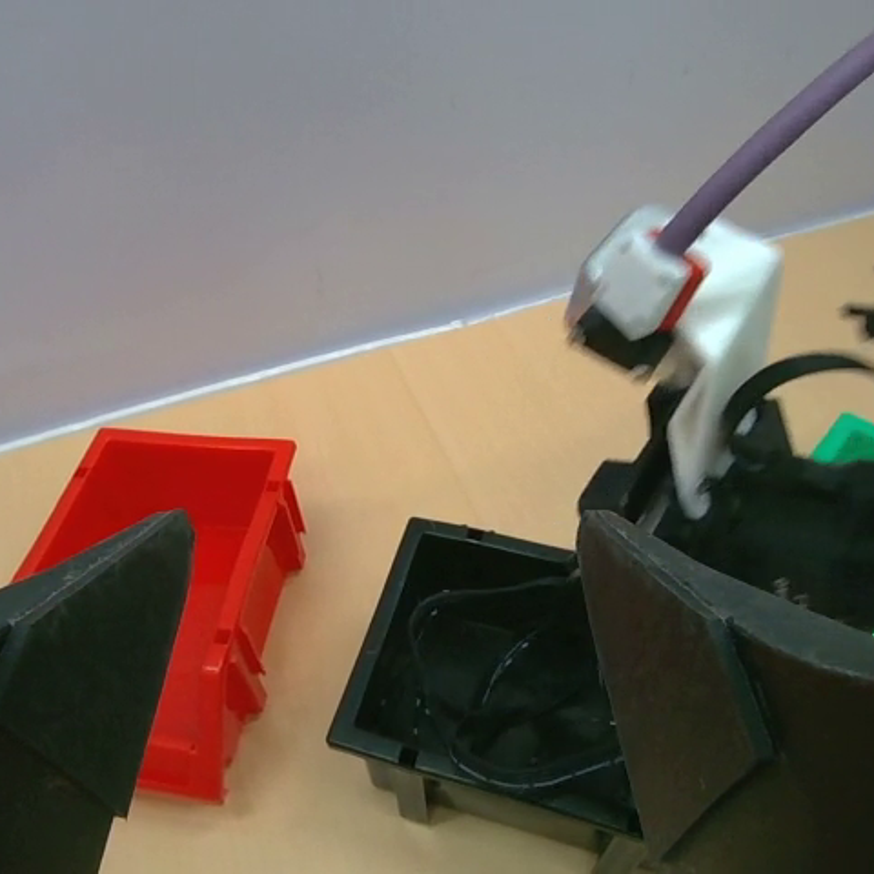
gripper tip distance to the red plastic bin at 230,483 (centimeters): 28.9
